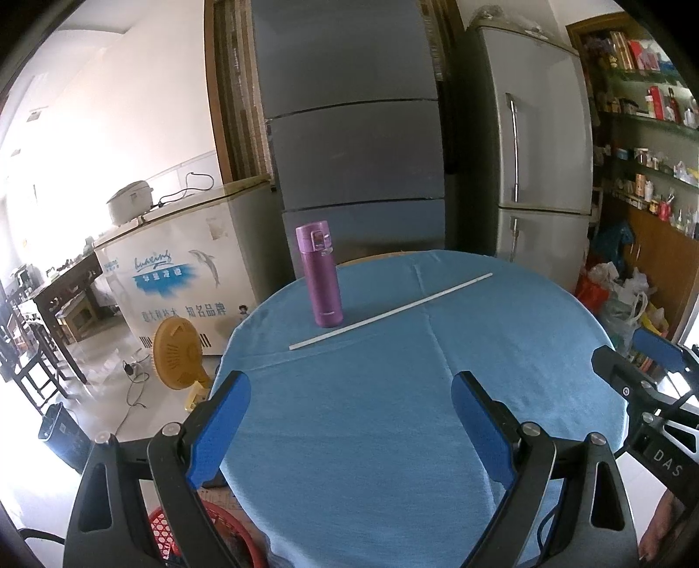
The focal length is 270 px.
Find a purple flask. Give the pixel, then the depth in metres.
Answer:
[320, 274], 0.500 metres

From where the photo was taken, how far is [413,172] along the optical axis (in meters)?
0.776

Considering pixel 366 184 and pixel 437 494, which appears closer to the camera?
pixel 437 494

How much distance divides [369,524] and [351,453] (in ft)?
0.344

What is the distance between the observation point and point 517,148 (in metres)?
0.704

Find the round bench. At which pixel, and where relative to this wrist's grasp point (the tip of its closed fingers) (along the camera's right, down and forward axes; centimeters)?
(501, 349), offset (27.9, 5.8, 30.1)

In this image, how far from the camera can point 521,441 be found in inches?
2.53

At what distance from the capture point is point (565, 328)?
1.441 feet

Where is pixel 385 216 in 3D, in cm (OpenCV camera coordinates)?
(11.8, -27.8, 86.0)

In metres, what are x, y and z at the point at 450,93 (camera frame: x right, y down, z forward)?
(0.548, -1.127, 1.067)

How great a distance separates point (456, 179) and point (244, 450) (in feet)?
5.128

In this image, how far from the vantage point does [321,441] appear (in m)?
0.331

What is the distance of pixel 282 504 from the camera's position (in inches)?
9.84

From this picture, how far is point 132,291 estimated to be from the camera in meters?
1.118

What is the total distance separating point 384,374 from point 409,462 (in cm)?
16.2

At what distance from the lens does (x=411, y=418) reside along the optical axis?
0.348 metres

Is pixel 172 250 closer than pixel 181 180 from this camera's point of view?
Yes

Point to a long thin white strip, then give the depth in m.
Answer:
(391, 312), 0.576 m

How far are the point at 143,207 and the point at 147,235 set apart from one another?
0.841 ft

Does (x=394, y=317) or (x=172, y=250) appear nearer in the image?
(x=394, y=317)
